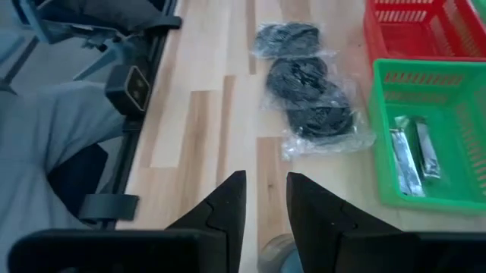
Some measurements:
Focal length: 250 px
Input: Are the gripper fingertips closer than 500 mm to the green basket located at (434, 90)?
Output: Yes.
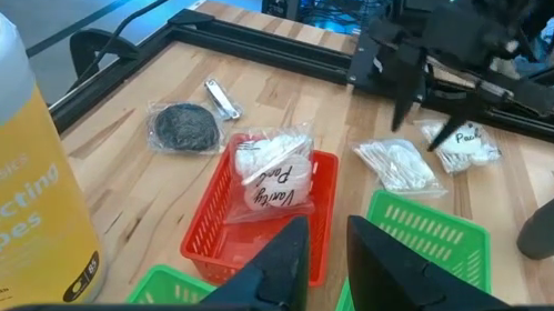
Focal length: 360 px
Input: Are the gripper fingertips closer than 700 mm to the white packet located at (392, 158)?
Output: Yes.
